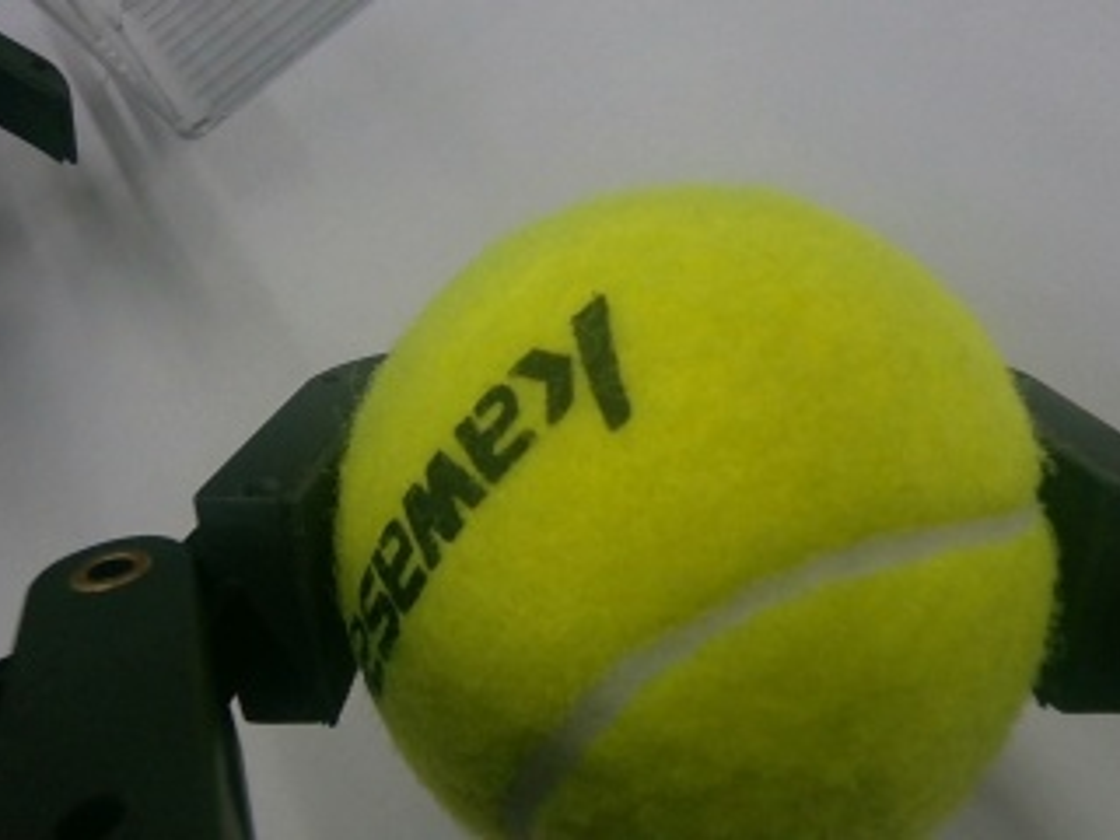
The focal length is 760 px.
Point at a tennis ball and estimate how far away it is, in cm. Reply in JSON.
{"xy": [694, 537], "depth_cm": 5.4}
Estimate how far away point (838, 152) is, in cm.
18.0
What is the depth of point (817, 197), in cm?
17.7
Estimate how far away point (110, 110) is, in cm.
27.8
